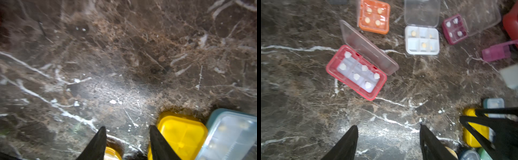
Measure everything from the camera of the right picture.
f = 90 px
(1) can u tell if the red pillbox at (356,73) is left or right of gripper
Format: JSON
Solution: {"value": "left"}
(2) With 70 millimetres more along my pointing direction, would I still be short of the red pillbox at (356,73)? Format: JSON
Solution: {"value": true}
